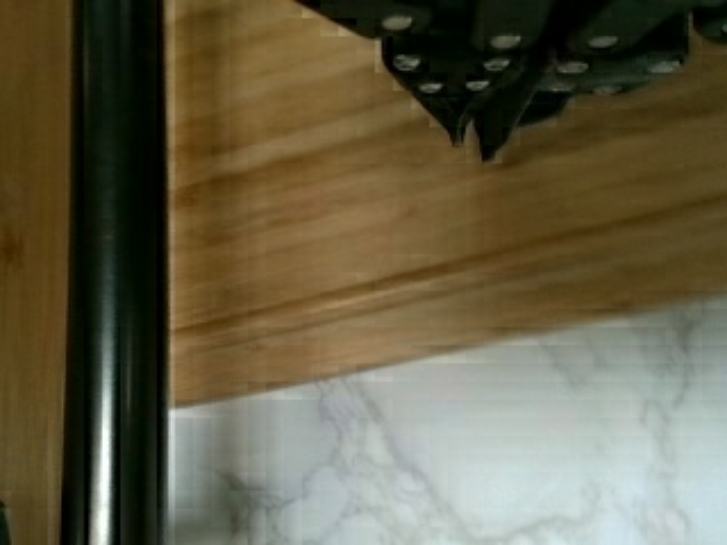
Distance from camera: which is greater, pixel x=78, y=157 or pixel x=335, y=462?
Pixel x=335, y=462.
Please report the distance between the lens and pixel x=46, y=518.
201 mm.
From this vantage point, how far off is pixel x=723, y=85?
202 mm.
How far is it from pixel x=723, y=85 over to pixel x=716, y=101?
5 mm.
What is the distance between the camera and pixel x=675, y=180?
203 mm.
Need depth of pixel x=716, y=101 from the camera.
202 mm.
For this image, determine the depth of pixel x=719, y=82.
202 mm.
